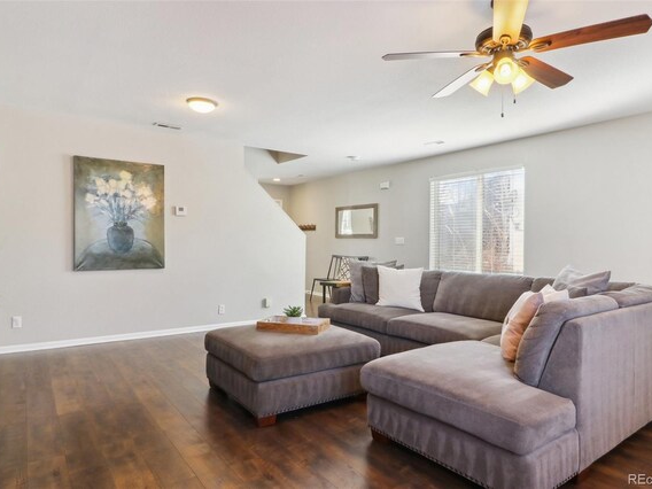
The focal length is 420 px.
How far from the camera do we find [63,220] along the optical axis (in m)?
4.47

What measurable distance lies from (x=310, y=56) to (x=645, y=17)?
74.9 inches

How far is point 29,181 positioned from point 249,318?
2916 millimetres

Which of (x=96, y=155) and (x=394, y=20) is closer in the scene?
(x=394, y=20)

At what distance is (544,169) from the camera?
4.87 metres

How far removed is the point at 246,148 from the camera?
21.8 ft

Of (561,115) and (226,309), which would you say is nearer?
(561,115)

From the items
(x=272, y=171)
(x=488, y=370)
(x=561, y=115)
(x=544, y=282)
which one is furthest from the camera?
(x=272, y=171)

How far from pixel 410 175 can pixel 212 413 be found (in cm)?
493

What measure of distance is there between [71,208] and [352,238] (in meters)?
4.56

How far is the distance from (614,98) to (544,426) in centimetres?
326

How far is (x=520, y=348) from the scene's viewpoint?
199 cm

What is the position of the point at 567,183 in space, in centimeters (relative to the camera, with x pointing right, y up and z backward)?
(273, 69, -465)

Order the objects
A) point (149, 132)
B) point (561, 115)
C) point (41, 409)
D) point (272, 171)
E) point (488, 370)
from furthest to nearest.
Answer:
point (272, 171) → point (149, 132) → point (561, 115) → point (41, 409) → point (488, 370)

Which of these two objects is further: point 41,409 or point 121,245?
point 121,245

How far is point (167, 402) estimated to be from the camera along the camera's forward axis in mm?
2913

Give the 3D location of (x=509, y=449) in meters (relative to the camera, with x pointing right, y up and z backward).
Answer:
(0.73, -0.82, -1.66)

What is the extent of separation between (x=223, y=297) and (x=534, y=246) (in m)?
3.94

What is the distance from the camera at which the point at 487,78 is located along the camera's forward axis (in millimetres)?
2587

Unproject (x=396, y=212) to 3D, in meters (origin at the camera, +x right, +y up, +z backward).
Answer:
(1.17, 0.52, -6.85)

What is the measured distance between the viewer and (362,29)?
253cm

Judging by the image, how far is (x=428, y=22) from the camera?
95.7 inches

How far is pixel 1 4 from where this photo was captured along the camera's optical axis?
233cm
